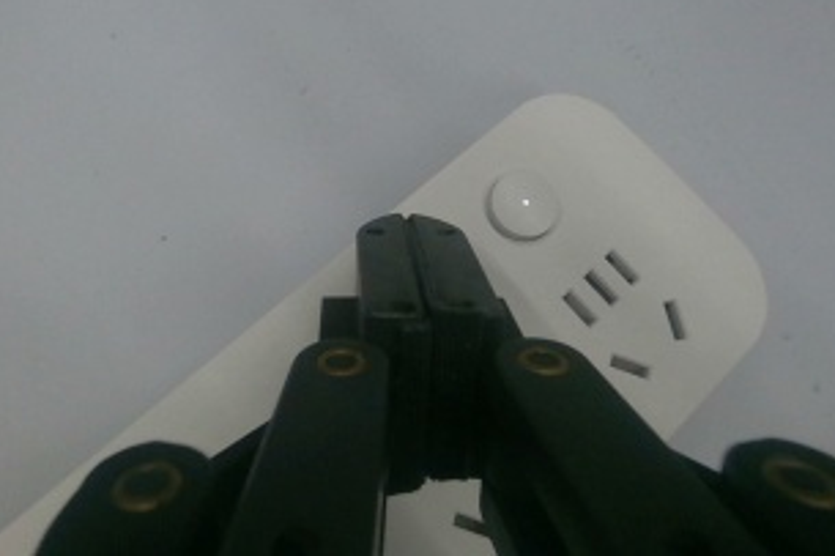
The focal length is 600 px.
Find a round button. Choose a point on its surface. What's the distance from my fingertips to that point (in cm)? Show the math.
Where the fingertips would meet: at (385, 261), depth ≈ 11.2 cm
Round button: at (524, 204), depth ≈ 12.6 cm
Ahead = object depth - fingertip depth = 12.6 - 11.2 = 1.4 cm
Right of the fingertips ≈ 3.1 cm
Down from the fingertips ≈ -1.1 cm
Total distance = √(ahead² + right² + down²) = √(1.4² + 3.1² + (-1.1)²) = 3.6 cm
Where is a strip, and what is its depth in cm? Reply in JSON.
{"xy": [633, 239], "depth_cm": 12.7}
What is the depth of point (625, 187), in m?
0.131
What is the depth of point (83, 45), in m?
0.163
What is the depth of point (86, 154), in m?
0.154
